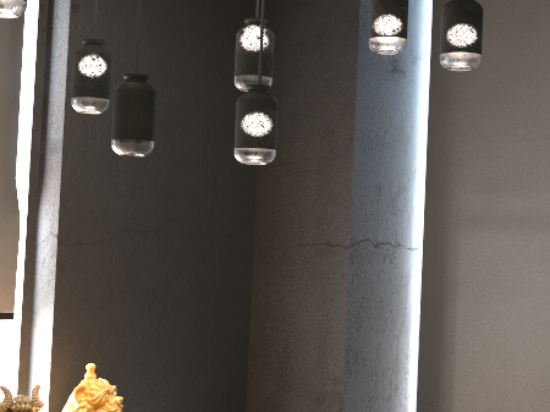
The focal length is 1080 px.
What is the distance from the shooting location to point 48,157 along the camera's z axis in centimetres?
483

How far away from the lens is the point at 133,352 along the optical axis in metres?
4.98

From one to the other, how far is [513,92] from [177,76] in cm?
152

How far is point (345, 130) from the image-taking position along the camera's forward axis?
4958 millimetres

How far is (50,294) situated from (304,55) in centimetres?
165

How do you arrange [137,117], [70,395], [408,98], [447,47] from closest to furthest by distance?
[137,117] < [447,47] < [70,395] < [408,98]

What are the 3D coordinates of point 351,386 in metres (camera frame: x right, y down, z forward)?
(0.33, 0.81, 4.92)

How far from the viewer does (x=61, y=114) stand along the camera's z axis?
15.6 feet

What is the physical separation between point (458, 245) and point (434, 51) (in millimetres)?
913

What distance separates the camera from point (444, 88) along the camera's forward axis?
201 inches

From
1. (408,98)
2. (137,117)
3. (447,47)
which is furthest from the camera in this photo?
(408,98)

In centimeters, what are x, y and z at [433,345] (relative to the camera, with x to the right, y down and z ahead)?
(71, 63, 507)

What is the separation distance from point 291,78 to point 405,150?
25.6 inches

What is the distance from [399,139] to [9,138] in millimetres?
1794

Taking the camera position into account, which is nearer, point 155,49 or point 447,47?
point 447,47

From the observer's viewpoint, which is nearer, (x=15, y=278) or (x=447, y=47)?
(x=447, y=47)

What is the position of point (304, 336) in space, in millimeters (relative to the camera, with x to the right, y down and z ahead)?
(135, 608, 5099)

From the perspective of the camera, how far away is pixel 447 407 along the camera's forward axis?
499cm

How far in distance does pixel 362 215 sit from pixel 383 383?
0.78 metres

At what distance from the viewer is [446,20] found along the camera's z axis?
331 cm

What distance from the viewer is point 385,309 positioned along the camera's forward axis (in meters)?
5.04

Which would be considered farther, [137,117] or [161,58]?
[161,58]

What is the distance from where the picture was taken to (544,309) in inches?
182
